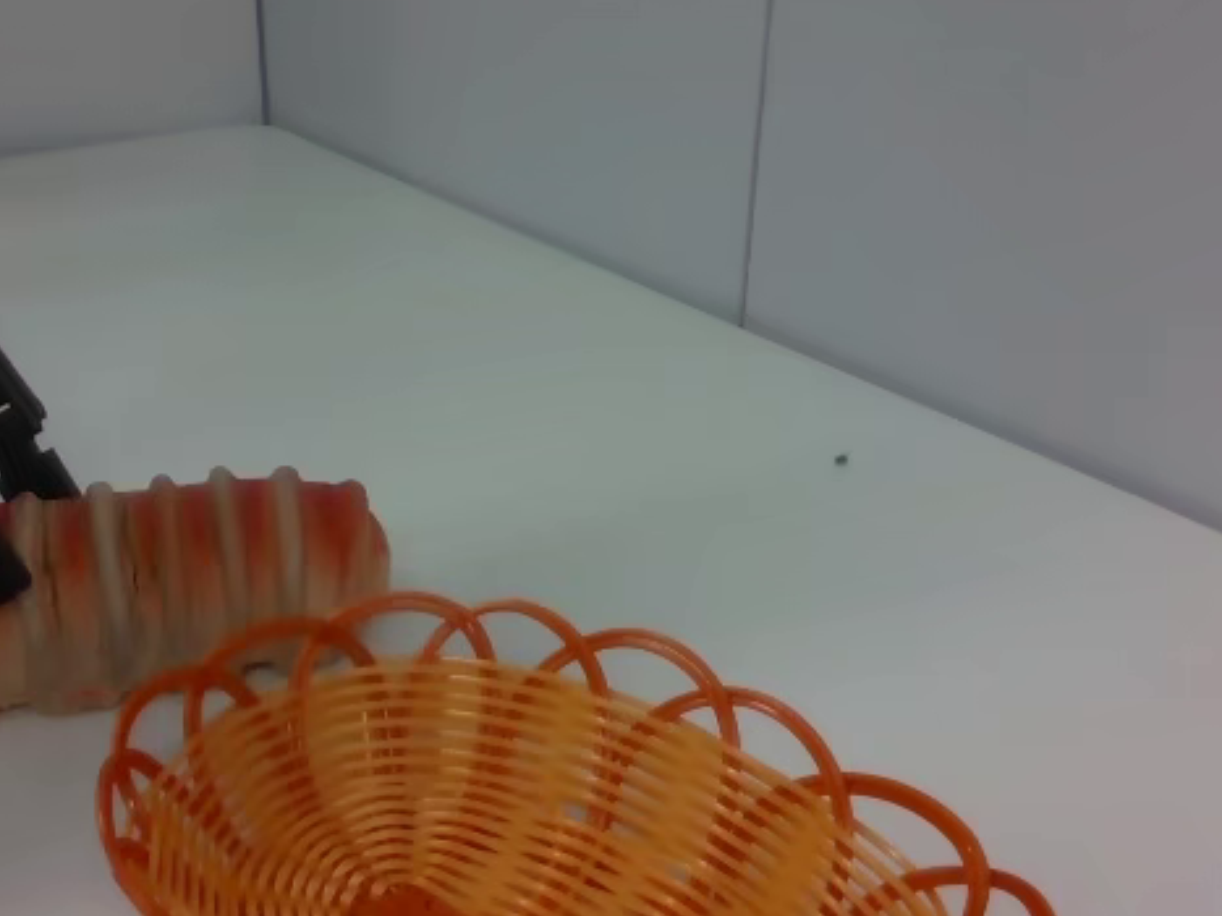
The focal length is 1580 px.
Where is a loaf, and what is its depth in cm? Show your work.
Location: (179, 574)
Endpoints: (83, 496), (109, 704)
Size in pixels = √((109 - 83)² + (704 - 496)²) = 210 px
True size ≈ 5.4 cm
Distance = focal length · true size / size in pixels = 1580 · 5.4 / 210 = 40.6 cm
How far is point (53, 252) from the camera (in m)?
0.745
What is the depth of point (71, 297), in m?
0.686
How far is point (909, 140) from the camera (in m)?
0.539
